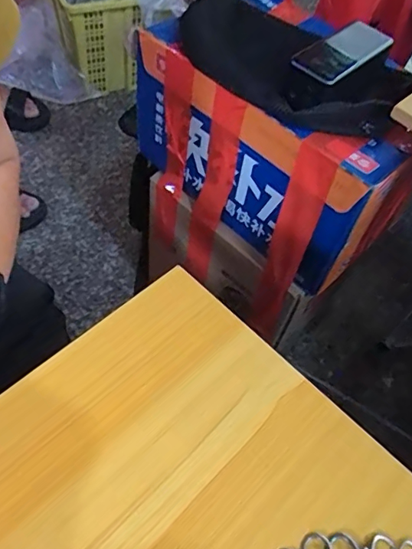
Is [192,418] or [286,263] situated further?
[286,263]

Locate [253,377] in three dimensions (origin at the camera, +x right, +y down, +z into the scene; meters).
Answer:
(0.028, 0.062, 0.298)

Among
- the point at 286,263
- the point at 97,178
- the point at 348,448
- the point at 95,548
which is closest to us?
the point at 95,548

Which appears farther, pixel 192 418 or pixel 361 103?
pixel 361 103

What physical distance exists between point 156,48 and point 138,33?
3.6cm

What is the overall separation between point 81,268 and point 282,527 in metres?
0.762

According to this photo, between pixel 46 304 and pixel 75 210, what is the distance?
571 mm

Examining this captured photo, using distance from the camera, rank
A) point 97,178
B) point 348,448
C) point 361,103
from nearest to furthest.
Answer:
point 348,448
point 361,103
point 97,178

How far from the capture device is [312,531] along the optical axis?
24.8cm

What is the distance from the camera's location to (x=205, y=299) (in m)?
0.327

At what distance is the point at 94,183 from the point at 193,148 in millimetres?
481

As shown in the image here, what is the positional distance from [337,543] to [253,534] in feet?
0.139

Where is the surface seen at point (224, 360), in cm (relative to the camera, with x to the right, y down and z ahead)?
(1.2, 5.3, 30.5)

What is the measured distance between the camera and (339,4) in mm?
785

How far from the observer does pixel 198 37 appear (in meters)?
0.560

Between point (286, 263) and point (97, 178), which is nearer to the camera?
point (286, 263)

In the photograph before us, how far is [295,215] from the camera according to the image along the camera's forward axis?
55.7 cm

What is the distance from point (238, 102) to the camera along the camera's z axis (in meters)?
0.515

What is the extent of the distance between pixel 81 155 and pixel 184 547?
3.231 ft

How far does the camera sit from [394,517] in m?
0.254

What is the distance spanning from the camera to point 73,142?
1.127 meters

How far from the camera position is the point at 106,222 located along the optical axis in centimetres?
100.8

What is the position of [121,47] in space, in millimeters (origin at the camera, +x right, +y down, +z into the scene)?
(-188, -506, 1107)
